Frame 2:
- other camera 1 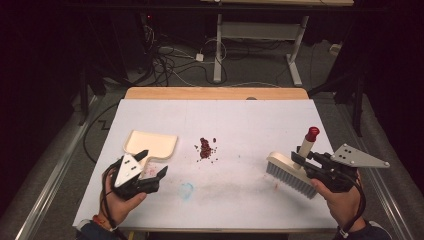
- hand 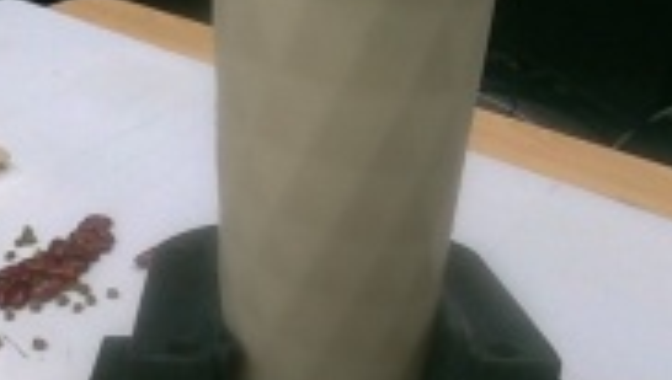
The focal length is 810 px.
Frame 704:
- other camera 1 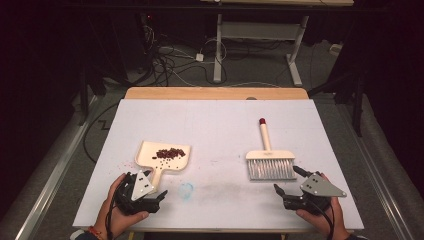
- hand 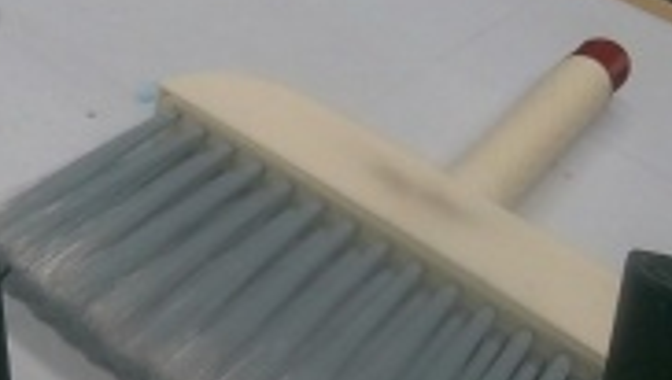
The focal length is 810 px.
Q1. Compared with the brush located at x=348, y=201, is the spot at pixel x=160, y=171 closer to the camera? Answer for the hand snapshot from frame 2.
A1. No

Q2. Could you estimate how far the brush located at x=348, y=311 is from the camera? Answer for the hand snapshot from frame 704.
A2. 179 mm

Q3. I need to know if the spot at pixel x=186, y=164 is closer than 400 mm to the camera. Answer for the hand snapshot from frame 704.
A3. Yes

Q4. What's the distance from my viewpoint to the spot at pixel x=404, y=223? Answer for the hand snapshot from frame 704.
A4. 194 mm

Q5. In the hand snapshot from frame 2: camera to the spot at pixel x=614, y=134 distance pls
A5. 1865 mm

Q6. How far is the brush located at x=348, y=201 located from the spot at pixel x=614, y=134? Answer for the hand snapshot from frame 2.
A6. 1895 mm

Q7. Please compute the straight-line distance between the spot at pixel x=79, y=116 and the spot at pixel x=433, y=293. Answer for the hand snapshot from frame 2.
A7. 478 mm

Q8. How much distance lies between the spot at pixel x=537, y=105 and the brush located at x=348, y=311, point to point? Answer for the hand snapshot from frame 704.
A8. 124 mm

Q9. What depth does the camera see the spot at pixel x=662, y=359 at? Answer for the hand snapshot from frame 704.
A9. 91 mm

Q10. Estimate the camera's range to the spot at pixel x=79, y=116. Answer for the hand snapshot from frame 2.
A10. 523 mm

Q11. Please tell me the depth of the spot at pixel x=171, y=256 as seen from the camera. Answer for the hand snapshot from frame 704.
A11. 176 mm

